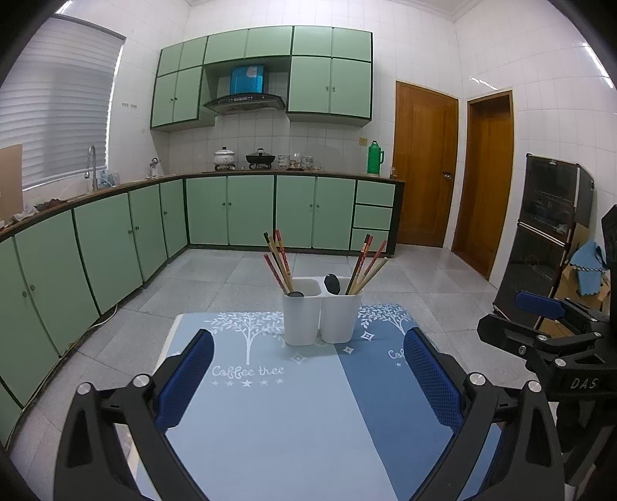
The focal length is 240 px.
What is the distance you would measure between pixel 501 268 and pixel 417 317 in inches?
49.38

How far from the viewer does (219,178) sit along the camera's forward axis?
2039mm

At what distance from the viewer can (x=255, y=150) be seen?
242.9 centimetres

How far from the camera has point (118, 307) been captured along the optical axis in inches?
48.48

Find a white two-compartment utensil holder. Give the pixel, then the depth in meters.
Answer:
(322, 316), 0.446 meters

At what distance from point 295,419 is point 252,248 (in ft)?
6.98

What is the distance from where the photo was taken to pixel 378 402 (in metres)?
0.33

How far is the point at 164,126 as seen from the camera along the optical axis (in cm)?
192.1

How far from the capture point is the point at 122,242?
4.016 ft

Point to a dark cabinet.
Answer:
(540, 239)

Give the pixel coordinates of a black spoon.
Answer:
[296,294]

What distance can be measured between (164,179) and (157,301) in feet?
3.49

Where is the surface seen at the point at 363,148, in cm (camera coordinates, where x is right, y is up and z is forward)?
(62.7, 127.9, 240.1)

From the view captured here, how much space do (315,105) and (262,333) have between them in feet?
6.91

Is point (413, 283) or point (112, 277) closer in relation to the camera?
point (112, 277)

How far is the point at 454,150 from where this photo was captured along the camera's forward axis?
2334 mm

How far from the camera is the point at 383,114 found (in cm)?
222.5

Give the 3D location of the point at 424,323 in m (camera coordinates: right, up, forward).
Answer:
(0.744, -0.393, 1.351)

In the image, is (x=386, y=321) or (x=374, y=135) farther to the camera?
(x=374, y=135)

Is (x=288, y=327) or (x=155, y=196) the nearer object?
(x=288, y=327)
